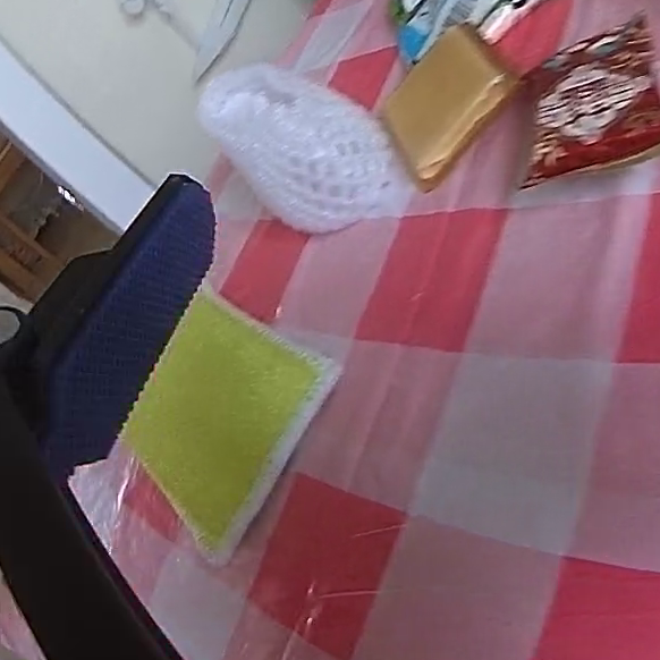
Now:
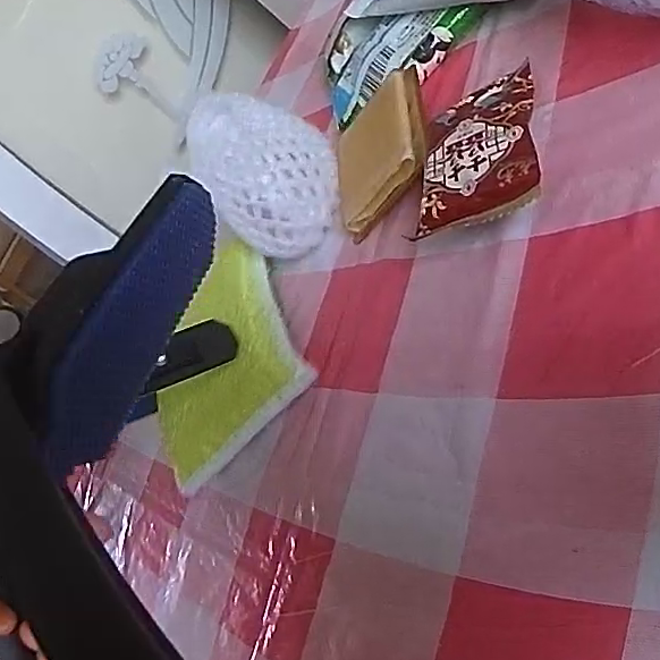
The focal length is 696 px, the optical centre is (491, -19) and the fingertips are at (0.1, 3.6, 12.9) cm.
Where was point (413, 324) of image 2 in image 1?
[508, 279]
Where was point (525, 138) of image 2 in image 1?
[653, 89]
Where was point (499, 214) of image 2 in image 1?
[622, 166]
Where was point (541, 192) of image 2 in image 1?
out of view
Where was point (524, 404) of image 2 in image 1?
[649, 367]
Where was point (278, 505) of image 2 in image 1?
[332, 471]
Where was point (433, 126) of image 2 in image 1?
[534, 72]
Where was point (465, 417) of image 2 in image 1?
[575, 379]
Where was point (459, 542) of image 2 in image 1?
[568, 516]
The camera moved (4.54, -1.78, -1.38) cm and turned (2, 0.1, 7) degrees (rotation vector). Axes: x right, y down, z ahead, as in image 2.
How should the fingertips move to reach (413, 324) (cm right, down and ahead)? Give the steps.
Match in image 1: (508, 279)
Lens distortion: too large to triangulate
Depth by eye ≈ 22.5 cm
Right of the camera ≈ -2.8 cm
Down from the camera ≈ 12.2 cm
From the fingertips = (right, down, depth) - fingertips = (-2.8, 12.2, 22.5) - (0.1, 3.6, 12.9) = (-2.9, 8.6, 9.6) cm
Between the fingers? no
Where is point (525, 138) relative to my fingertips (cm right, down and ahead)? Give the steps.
Match in image 1: (653, 89)
Lens distortion: small
Corrected for the turn = (653, 89) rotated by (-2, -0.1, -7) degrees = (666, 93)
Disparity in x = 666 - 525 = 141 px
Pixels from centre = 666 - 491 = 175 px
Depth = (focal length × move right - pixels from centre × move ahead) / disparity = (696 × 4.54 - 175 × (-1.38)) / 141 = (3159.84 - (-241.5)) / 141 = 3401.34 / 141 = 24.1 cm
Right of the camera ≈ 1.2 cm
Down from the camera ≈ 5.6 cm
From the fingertips = (right, down, depth) - fingertips = (1.2, 5.6, 24.1) - (0.1, 3.6, 12.9) = (1.1, 2.0, 11.2) cm
Between the fingers? no
